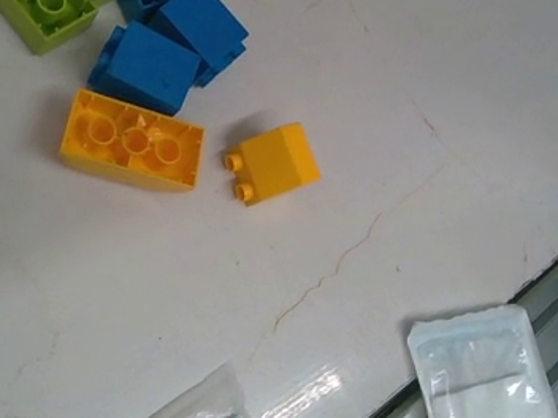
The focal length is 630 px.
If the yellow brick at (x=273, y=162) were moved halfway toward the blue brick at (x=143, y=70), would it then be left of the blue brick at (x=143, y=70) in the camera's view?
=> No.
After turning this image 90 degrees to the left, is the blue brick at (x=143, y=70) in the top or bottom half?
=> Bottom.
